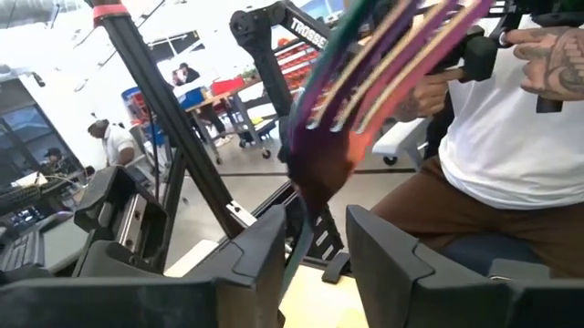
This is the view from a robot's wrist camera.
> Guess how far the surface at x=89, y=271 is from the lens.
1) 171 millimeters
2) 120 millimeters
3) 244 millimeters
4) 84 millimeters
2)
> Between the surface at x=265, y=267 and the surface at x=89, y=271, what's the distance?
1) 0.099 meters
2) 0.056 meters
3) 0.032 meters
1)
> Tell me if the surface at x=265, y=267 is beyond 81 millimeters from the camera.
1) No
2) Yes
1)
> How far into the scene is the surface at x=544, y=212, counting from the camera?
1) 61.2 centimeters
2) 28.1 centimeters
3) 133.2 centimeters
1)
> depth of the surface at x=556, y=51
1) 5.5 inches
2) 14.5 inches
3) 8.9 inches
2)
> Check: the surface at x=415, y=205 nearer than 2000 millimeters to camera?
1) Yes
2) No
1)
